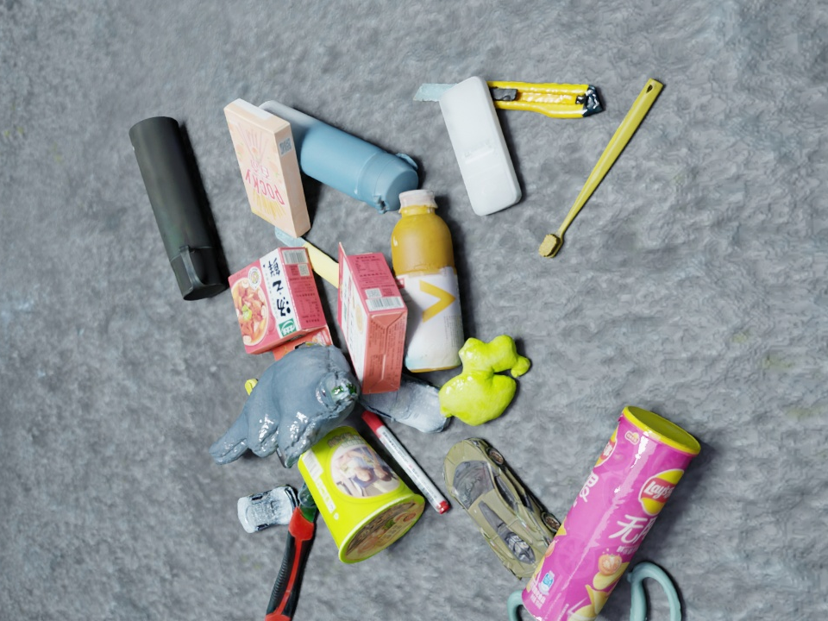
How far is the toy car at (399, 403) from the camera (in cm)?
88.2
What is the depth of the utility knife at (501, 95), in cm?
80.2
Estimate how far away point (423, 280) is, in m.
0.801
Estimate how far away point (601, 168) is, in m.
0.740
